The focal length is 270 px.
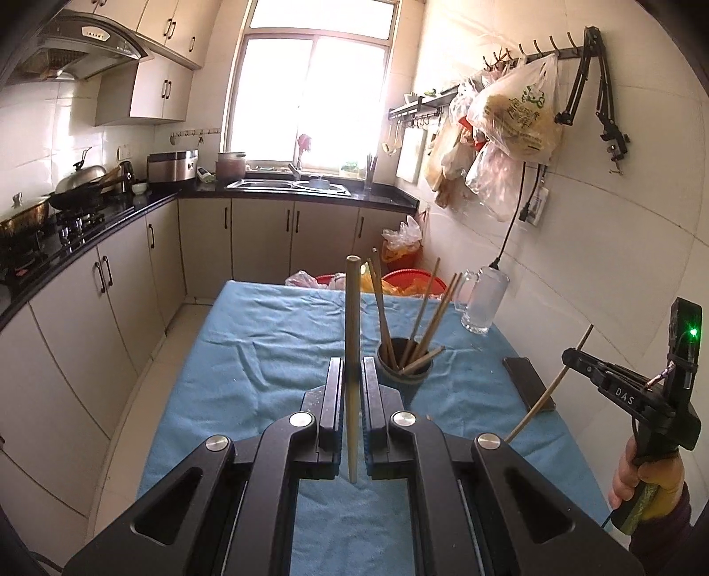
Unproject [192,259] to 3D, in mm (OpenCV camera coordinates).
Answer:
(-1007, -222, 1498)

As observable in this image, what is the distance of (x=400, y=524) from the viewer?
232 millimetres

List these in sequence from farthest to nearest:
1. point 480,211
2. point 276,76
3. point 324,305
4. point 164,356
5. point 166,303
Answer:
point 276,76, point 166,303, point 164,356, point 480,211, point 324,305

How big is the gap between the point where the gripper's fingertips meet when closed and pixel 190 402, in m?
0.328

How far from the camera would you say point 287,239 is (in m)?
1.524

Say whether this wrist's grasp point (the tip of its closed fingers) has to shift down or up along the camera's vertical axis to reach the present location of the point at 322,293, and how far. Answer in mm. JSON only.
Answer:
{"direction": "up", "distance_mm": 39}

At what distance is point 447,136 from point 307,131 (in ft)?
3.891

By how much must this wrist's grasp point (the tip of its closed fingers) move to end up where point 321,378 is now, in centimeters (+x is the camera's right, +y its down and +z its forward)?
(-5.1, 10.0, 29.6)

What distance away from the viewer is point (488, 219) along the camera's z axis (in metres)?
0.865

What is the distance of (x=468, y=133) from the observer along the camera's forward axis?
0.786m

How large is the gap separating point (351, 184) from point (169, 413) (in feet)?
6.199

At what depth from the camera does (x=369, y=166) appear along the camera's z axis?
1793mm

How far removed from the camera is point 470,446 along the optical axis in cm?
6.7

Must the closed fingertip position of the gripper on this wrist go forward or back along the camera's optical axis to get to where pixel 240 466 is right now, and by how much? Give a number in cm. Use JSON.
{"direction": "back", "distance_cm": 7.0}

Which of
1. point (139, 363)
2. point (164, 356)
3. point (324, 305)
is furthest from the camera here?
point (164, 356)

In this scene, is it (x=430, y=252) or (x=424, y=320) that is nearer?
(x=424, y=320)

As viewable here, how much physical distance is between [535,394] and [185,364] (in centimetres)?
65.8

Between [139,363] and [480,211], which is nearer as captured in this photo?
[480,211]

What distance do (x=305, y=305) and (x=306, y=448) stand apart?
543 mm

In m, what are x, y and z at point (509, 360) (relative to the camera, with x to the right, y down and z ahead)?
(0.351, 0.146, 0.526)

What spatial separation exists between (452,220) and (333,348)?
35.30 inches

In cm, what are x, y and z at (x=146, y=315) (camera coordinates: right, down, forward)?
(-104.2, 10.2, 109.0)

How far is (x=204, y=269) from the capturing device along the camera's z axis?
5.069 feet

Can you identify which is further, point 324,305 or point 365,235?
point 365,235

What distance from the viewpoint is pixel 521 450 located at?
13.03 inches

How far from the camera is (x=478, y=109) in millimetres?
545

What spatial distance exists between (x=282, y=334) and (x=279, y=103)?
191.2cm
